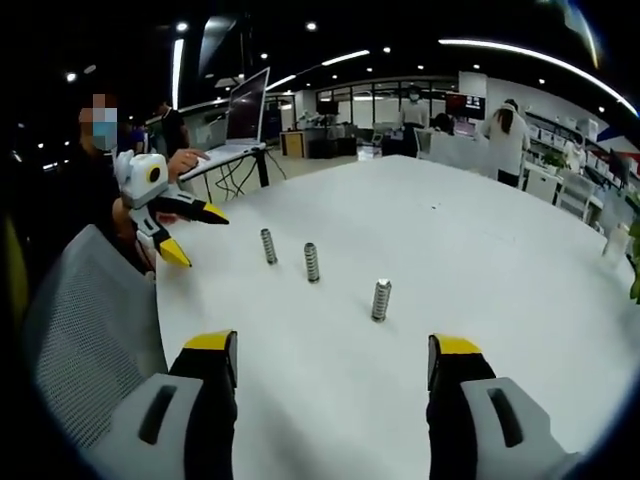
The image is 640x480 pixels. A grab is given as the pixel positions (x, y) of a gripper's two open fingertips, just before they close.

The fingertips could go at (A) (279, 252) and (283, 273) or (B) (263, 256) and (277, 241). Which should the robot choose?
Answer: B

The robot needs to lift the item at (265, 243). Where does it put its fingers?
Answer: [[260, 258], [276, 239]]

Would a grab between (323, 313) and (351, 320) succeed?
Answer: No

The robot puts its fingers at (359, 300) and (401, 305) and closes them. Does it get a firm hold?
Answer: Yes

